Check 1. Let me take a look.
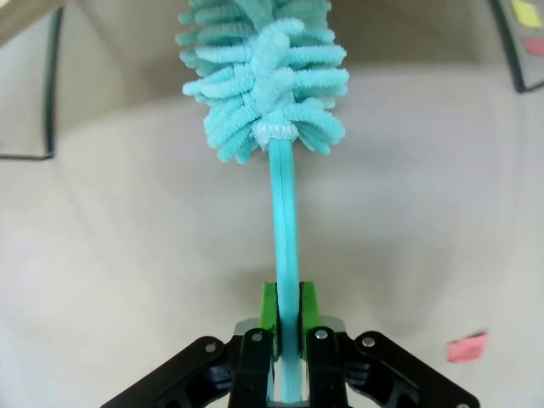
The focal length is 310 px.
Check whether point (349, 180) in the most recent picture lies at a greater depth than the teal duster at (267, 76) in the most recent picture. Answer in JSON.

{"estimate": true}

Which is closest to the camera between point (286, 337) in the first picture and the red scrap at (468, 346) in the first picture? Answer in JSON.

{"estimate": "point (286, 337) in the first picture"}

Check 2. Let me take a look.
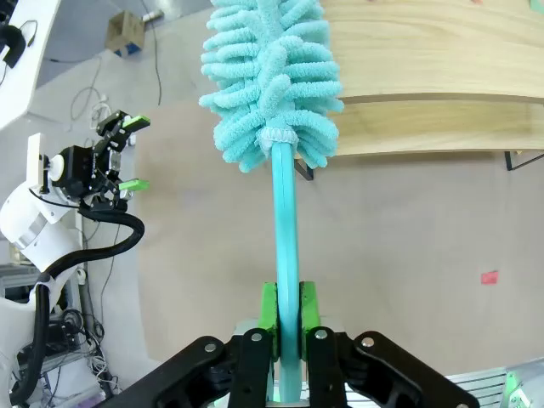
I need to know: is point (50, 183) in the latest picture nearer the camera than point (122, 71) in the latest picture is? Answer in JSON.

{"estimate": true}

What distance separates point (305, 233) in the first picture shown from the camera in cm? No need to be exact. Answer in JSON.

{"estimate_cm": 20}

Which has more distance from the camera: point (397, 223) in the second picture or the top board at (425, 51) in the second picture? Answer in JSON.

{"estimate": "point (397, 223) in the second picture"}

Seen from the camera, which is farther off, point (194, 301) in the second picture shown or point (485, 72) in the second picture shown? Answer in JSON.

{"estimate": "point (194, 301) in the second picture shown"}

